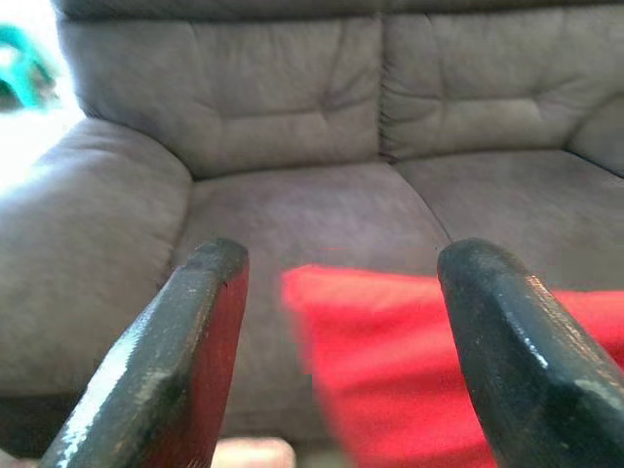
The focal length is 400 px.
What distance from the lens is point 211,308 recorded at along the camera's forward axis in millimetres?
67

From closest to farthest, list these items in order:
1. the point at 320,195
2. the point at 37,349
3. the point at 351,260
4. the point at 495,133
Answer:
the point at 37,349 < the point at 351,260 < the point at 320,195 < the point at 495,133

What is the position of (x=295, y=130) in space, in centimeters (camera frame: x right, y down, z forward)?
(-4.3, -22.1, 86.9)

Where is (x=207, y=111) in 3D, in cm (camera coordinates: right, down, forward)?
(-22.8, -25.2, 83.4)

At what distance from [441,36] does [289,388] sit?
78.8cm

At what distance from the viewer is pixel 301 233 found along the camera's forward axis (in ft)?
2.195

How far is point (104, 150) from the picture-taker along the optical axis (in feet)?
2.406

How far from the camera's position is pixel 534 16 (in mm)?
879

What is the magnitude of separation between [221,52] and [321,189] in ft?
1.156

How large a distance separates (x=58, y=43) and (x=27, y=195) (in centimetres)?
43.0

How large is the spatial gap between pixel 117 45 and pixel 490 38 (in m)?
0.795

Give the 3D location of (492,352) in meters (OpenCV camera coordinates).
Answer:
(0.031, 0.021, 0.069)

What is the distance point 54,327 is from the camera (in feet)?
1.405

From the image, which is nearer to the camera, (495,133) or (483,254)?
(483,254)

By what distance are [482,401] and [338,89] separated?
867 millimetres

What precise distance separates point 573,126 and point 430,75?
380 mm

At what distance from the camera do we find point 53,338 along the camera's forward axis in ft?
1.392

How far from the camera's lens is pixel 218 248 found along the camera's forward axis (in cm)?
9.4

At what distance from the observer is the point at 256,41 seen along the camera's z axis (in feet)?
2.706

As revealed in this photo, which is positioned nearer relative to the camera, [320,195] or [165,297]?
[165,297]

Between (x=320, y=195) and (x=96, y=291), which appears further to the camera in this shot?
(x=320, y=195)

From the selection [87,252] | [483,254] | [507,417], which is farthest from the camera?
[87,252]

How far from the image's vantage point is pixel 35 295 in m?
0.437
